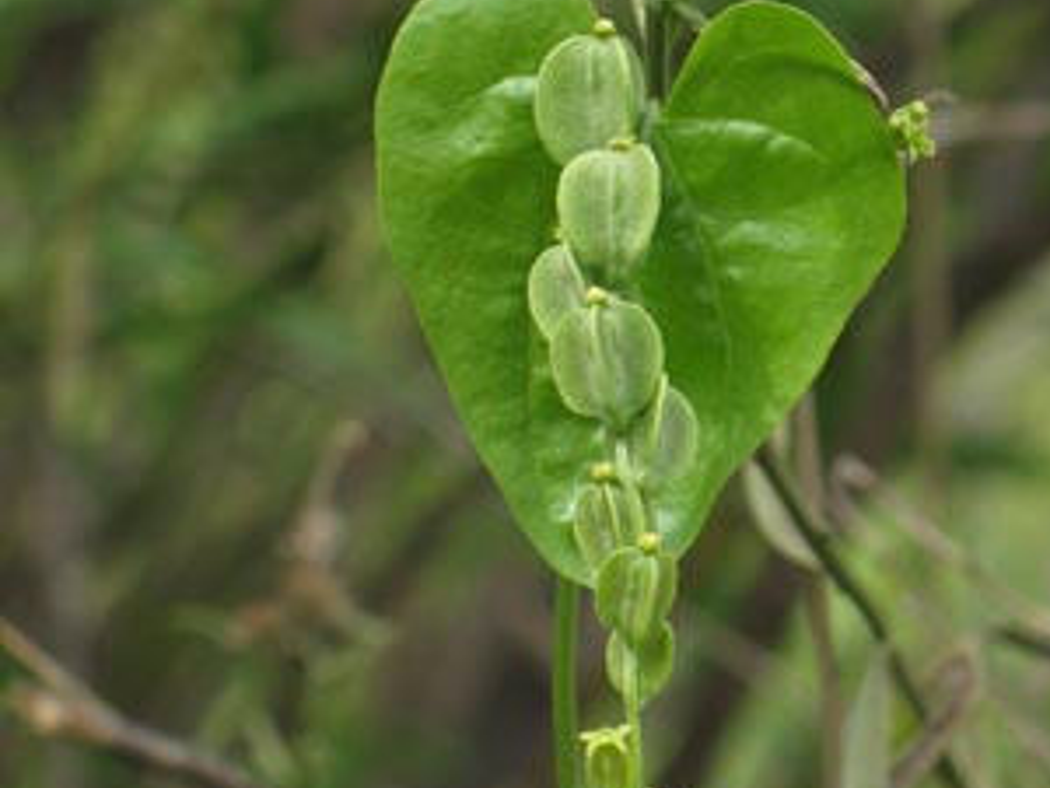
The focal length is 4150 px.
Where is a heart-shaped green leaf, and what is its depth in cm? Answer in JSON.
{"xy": [708, 253], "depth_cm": 40.1}
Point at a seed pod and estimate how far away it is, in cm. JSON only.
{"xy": [610, 208], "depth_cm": 37.8}
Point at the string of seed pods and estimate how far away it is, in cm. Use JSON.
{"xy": [628, 450], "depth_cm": 38.2}
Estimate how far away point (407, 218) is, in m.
0.394
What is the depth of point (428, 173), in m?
0.394
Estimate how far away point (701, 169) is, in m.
0.399
